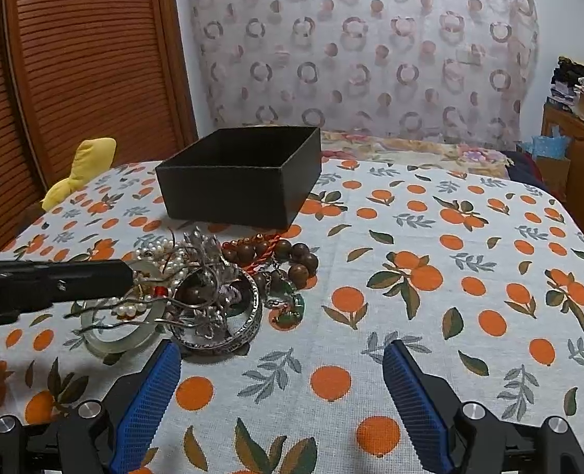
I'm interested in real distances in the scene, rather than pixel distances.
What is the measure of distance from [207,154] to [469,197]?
29.7 centimetres

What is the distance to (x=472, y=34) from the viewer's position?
146.2 centimetres

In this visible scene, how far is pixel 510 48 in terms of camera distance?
1.39 m

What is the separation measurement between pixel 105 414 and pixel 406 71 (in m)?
2.17

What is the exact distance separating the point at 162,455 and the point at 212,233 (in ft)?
0.65

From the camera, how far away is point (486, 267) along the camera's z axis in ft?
0.70

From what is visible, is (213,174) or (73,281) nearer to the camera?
(73,281)

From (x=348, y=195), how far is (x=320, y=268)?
117 millimetres

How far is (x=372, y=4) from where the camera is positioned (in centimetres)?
157.2

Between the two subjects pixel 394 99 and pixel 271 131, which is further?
pixel 394 99

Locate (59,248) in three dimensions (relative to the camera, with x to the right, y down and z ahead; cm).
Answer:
(-25.7, 0.7, 29.0)

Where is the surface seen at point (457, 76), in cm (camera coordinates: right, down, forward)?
(104.0, -102.8, 165.5)

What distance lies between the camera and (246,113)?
7.238ft

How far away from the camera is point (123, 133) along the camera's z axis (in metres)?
1.03

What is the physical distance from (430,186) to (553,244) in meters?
0.15

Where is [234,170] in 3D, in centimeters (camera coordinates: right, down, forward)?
(-4.6, -5.4, 25.4)

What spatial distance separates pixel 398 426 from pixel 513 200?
0.970ft

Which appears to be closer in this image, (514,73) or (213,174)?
(213,174)

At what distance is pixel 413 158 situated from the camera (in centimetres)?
117.1

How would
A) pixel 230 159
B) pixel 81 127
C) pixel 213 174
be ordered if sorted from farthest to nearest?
pixel 81 127
pixel 230 159
pixel 213 174

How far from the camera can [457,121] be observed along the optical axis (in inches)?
71.08

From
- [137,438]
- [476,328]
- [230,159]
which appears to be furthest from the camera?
[230,159]

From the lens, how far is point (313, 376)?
0.16 meters
